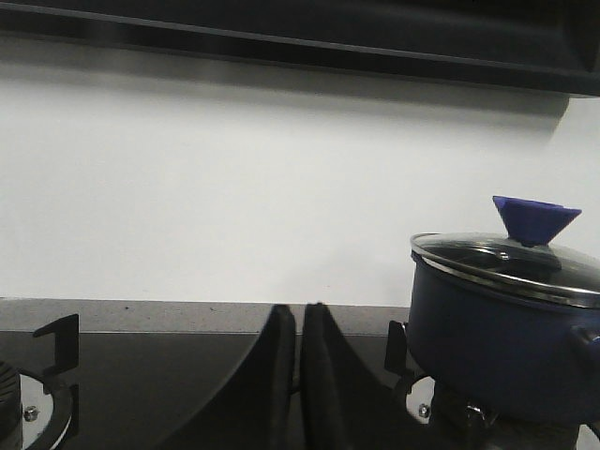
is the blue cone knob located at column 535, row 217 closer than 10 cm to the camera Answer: no
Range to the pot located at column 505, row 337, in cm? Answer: The depth is 29.6 cm.
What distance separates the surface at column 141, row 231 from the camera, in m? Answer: Approximately 0.572 m.
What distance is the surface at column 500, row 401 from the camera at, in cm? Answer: It's roughly 30.4 cm from the lens.
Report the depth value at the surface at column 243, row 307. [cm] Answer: I'd estimate 59.6 cm.
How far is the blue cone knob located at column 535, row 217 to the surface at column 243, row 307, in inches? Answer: That's roughly 14.9 in.
